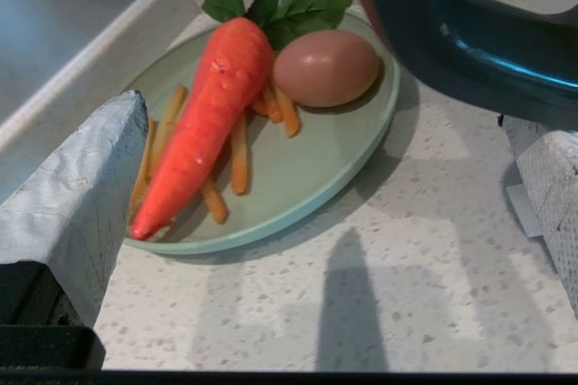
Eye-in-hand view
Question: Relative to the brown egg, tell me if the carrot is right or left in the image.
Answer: left

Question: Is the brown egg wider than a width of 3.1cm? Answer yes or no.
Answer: Yes.

